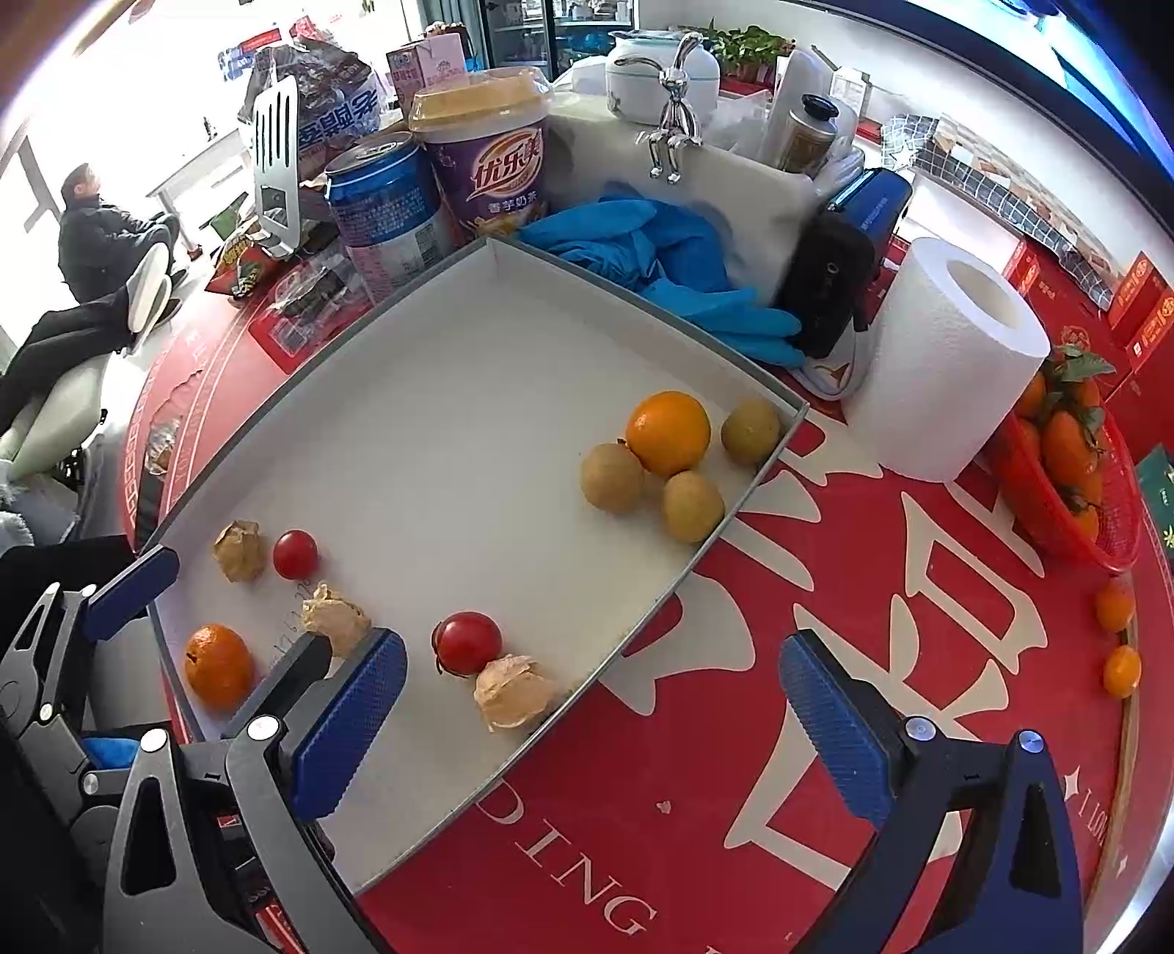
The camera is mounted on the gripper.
(1) To push the paper roll off the farther of the photo's left and right edges, which side of it do I poke, left or right?
1) right
2) left
Solution: 1)
(2) Seen from the camera, in which direction would pushing the paper roll sideways never bring it nearer to the cherry tomato at [295, 555]: left or right?
1) right
2) left
Solution: 1)
(3) Of two statements, 'the cherry tomato at [295, 555] is left of the centre' and 'the cherry tomato at [295, 555] is right of the centre', which is false, the first or the second?
1) the first
2) the second
Solution: 2)
